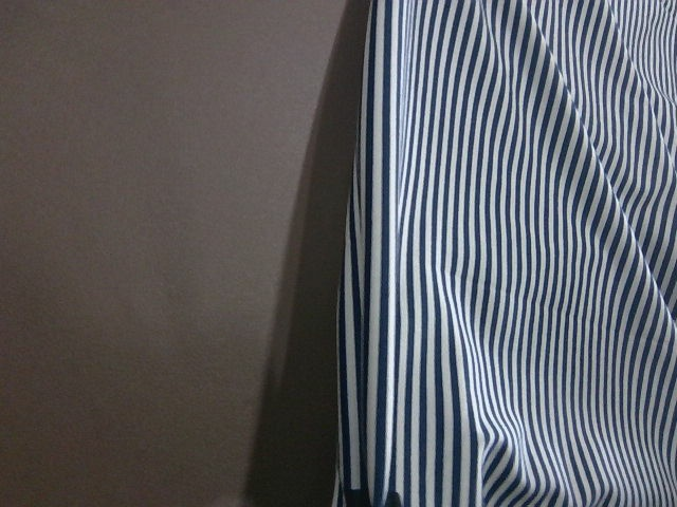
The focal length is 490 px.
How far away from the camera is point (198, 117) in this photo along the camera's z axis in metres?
0.18

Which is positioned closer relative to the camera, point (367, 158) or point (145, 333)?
point (145, 333)

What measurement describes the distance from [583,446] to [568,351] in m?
0.04

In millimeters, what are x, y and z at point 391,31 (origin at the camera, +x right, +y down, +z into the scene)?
(23, -96, 209)

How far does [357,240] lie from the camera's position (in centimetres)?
18.3

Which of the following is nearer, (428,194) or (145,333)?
(145,333)

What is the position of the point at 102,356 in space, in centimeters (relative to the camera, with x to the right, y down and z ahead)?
(-7.3, 3.1, 15.1)

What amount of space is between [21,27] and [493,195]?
0.638 ft

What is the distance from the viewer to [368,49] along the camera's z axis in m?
0.21

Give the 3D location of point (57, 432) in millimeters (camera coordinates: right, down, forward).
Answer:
(-82, 51, 143)

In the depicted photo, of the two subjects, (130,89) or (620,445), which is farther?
(620,445)

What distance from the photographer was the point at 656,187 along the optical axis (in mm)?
286

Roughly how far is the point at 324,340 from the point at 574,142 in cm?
16.9

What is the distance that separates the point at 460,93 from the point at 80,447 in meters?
0.21

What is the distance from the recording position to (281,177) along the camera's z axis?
0.19 metres

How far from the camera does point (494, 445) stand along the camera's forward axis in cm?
19.8

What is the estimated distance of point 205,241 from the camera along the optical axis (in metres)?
0.17

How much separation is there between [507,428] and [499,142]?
131mm

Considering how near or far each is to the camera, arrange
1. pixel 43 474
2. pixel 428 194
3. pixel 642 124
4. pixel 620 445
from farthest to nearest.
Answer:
pixel 642 124
pixel 620 445
pixel 428 194
pixel 43 474

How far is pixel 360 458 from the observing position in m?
0.15

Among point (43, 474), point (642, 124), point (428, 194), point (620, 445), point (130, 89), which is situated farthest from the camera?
point (642, 124)

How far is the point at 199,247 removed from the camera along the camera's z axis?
0.17 metres

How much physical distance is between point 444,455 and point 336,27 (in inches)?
7.08
